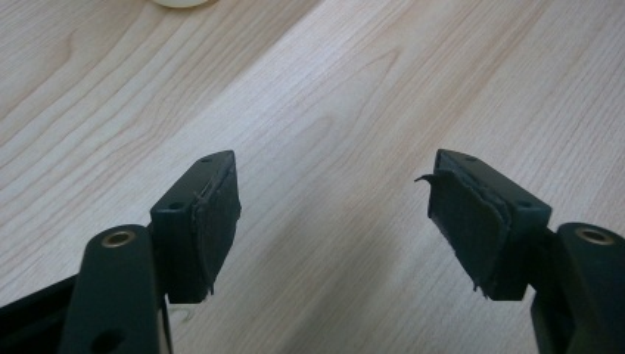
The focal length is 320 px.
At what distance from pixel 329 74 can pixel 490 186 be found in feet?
0.313

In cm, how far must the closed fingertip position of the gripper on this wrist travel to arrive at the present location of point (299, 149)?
3.4

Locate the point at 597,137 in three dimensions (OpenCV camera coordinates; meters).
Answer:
(0.123, -0.017, 0.137)

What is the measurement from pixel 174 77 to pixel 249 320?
0.114m

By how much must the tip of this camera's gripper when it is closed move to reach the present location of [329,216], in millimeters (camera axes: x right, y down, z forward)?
(-3, 8, 15)

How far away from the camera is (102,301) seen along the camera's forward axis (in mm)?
53

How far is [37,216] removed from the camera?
5.15 inches

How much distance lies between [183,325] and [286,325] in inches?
1.48

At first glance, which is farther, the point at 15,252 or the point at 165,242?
the point at 15,252

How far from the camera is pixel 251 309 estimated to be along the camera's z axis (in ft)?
0.385

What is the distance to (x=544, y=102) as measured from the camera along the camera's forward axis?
14.3 centimetres

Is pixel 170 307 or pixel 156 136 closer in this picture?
pixel 170 307

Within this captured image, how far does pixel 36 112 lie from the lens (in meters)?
0.147

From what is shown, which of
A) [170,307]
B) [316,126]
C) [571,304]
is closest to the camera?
[571,304]

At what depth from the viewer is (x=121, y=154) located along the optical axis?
5.47 inches

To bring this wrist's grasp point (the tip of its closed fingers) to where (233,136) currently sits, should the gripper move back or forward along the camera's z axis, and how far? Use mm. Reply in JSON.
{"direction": "forward", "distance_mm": 27}

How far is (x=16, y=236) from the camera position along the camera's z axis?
128 mm

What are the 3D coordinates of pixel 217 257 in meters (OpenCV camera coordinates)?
(-0.025, 0.021, 0.083)

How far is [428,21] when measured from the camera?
0.159m

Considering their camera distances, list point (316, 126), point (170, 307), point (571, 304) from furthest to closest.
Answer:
point (316, 126), point (170, 307), point (571, 304)

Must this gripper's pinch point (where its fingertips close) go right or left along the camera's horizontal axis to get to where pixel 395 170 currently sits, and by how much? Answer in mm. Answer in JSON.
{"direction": "right", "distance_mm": 25}

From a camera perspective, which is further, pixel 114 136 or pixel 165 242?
pixel 114 136

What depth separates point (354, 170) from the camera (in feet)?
0.440

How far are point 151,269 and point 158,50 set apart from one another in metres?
0.133

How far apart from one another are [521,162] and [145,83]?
17.2cm

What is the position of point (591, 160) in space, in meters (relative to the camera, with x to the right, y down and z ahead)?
(0.118, -0.007, 0.134)
